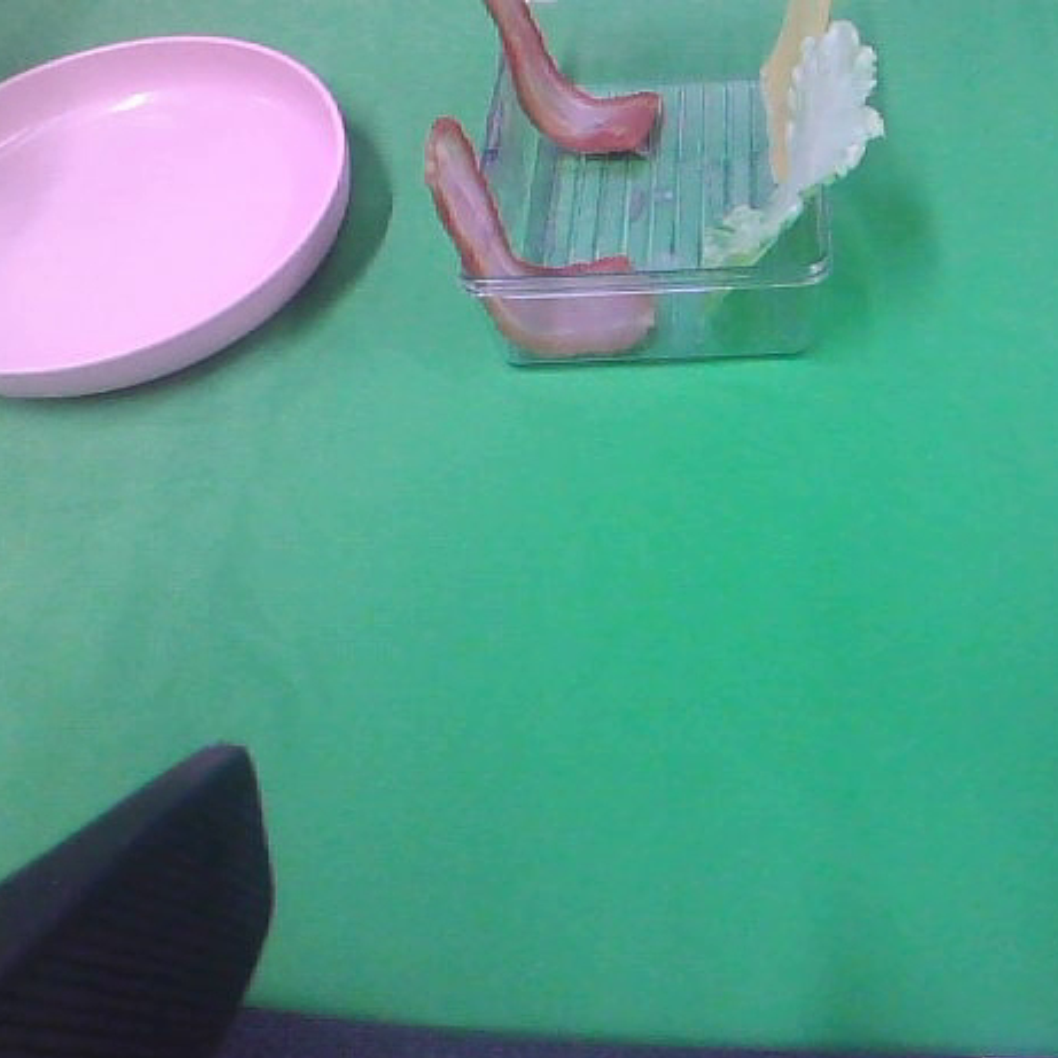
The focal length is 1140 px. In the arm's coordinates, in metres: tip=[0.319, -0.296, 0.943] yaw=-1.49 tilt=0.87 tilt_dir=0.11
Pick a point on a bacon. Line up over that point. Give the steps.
Bacon: pixel (586, 125)
Spot straight below the gripper: (697, 1014)
Offset right in the picture ≈ -0.045 m
Offset up in the picture ≈ 0.362 m
Picture right, in the arm's axes = (cos(yaw), sin(yaw)) = (cos(-1.49), sin(-1.49)) = (0.081, -0.997)
Picture up, in the arm's axes = (-sin(yaw), cos(yaw)) = (0.997, 0.081)
Move = offset right × picture right + offset up × picture up = -0.045 × (0.081, -0.997) + 0.362 × (0.997, 0.081) = (0.357, 0.074) m
Target = tip + move = (0.319, -0.296) + (0.357, 0.074) = (0.676, -0.222) m
Distance to move = √(0.357² + 0.074²) = 0.365 m
Already lined up (within 0.02 m)? 0.365 ≥ 0.02, so no
